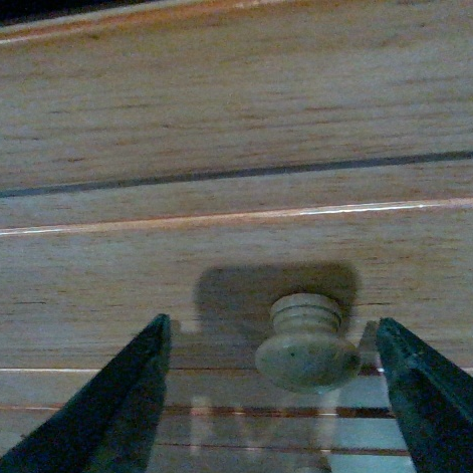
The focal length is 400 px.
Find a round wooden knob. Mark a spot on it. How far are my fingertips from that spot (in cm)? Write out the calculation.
Where the fingertips would meet: at (269, 331), depth ≈ 10.2 cm
Round wooden knob: at (307, 346), depth ≈ 8.9 cm
Ahead = object depth - fingertip depth = 8.9 - 10.2 = -1.3 cm
Right of the fingertips ≈ 0.7 cm
Down from the fingertips ≈ 0.1 cm
Distance = √(ahead² + right² + down²) = √((-1.3)² + 0.7² + 0.1²) = 1.5 cm
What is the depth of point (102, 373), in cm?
7.7
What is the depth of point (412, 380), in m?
0.079
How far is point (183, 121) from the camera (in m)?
0.070
